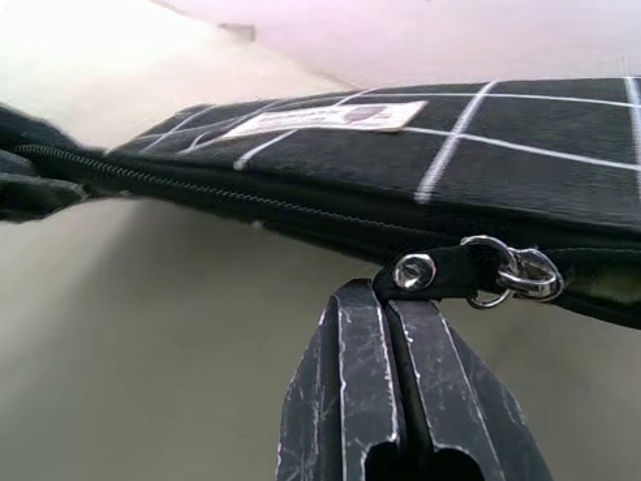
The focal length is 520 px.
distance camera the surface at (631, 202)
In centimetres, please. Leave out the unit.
9.1
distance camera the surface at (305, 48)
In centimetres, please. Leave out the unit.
28.5
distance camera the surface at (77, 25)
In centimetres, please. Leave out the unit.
40.7
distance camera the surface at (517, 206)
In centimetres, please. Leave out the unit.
9.2
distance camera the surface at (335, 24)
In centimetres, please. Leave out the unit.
29.3
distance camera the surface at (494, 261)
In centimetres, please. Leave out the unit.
9.2
